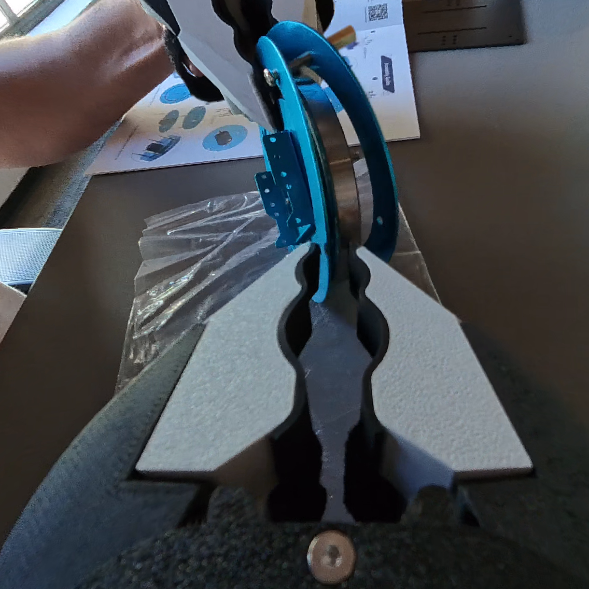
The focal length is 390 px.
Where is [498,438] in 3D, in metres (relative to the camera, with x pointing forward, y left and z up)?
(0.065, -0.036, -0.025)

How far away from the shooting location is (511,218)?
0.714 feet

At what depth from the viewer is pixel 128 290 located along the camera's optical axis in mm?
260

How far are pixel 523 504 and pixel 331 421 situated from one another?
4.87 inches

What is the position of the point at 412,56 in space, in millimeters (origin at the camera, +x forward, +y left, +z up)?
(364, -116, 233)

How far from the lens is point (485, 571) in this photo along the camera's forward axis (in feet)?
0.15

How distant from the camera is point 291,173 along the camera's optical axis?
16.3cm

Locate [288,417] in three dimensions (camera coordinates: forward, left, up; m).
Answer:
(0.073, 0.001, -0.023)

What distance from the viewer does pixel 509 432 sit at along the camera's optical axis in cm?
6.5

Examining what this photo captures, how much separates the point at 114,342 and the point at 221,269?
73 mm

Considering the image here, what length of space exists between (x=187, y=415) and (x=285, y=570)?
35 mm

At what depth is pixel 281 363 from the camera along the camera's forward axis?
0.09m

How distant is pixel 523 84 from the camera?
29.5 centimetres

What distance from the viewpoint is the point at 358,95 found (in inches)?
5.70

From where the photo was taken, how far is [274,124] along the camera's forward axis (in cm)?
17.5
